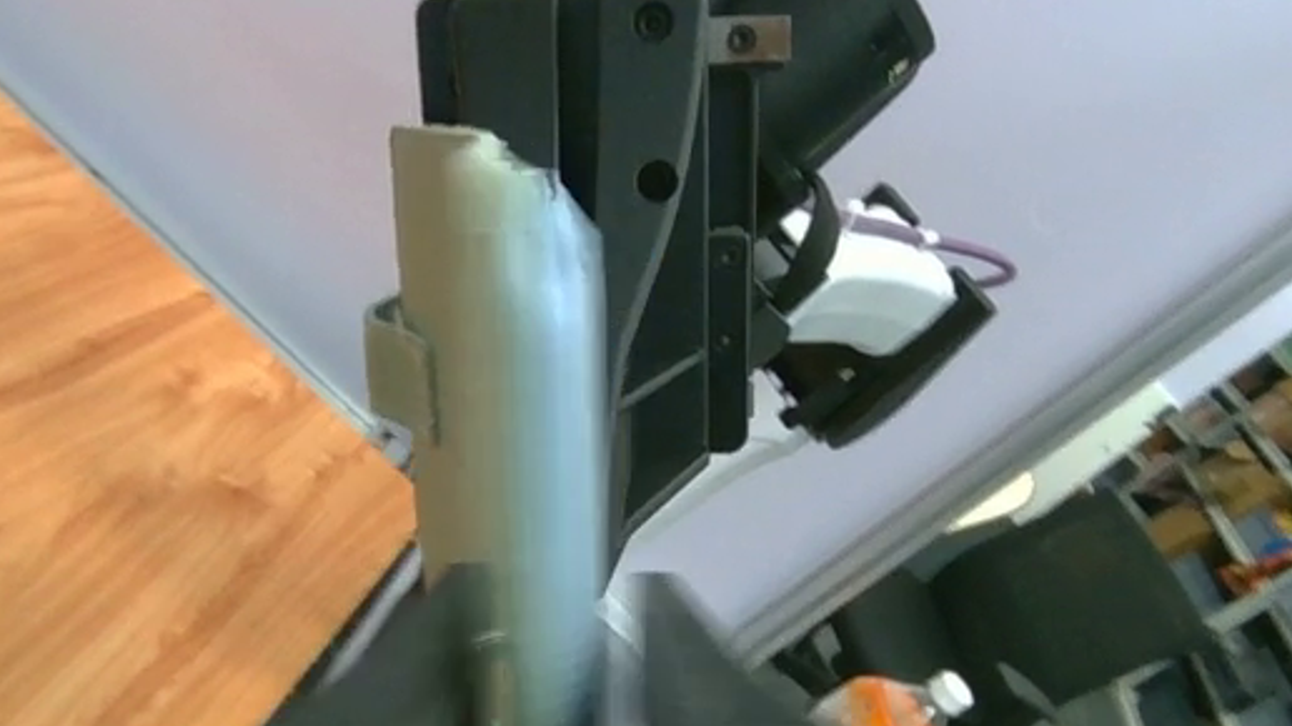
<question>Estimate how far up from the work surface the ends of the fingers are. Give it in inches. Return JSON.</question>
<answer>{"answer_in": 17.1}</answer>
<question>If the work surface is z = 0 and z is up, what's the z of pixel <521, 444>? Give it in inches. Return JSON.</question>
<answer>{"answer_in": 17.7}</answer>
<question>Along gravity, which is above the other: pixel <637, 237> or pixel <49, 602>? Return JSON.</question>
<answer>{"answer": "pixel <637, 237>"}</answer>
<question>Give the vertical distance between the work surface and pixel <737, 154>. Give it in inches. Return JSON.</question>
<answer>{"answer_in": 18.4}</answer>
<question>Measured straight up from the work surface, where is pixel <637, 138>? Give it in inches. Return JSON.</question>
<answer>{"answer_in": 18.2}</answer>
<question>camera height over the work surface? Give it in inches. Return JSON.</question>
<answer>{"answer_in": 20.1}</answer>
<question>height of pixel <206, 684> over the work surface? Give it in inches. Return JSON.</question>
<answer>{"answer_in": 0.0}</answer>
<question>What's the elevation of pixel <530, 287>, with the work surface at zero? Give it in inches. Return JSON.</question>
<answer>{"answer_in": 18.2}</answer>
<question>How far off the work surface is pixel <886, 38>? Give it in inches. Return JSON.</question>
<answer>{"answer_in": 19.9}</answer>
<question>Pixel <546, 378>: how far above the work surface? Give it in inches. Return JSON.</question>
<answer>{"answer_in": 18.0}</answer>
